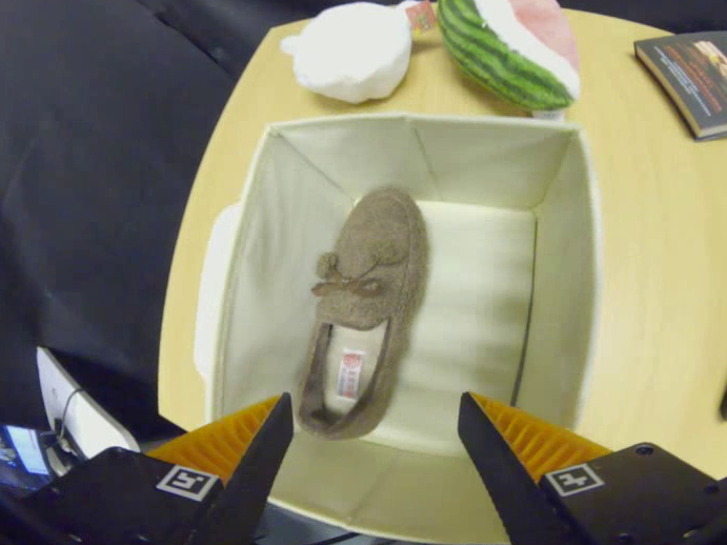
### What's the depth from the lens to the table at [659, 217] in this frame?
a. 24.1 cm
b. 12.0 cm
a

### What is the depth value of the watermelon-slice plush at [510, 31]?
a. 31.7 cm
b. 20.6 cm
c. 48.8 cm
b

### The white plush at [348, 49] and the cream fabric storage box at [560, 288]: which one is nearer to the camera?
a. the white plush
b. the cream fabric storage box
b

